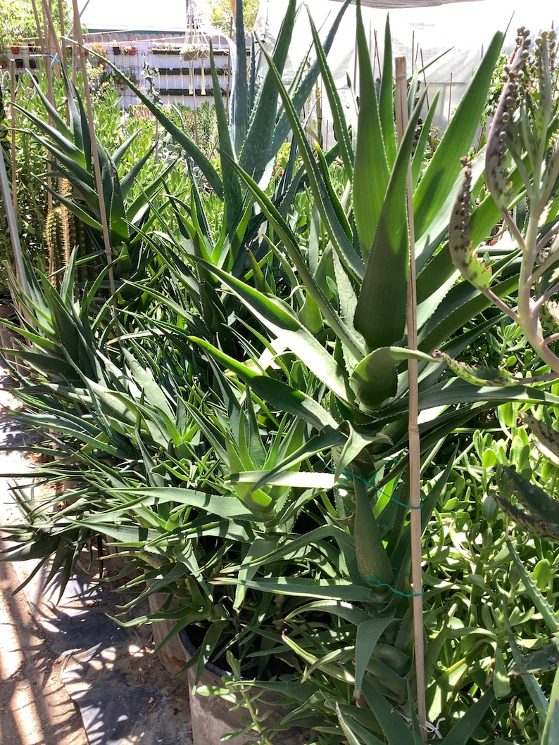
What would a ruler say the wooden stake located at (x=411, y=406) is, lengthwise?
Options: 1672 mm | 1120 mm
1120 mm
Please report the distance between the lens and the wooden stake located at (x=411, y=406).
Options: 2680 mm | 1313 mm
1313 mm
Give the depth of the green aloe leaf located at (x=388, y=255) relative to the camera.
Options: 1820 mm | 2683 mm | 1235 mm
1235 mm
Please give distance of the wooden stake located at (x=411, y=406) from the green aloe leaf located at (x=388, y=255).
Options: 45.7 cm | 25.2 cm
25.2 cm
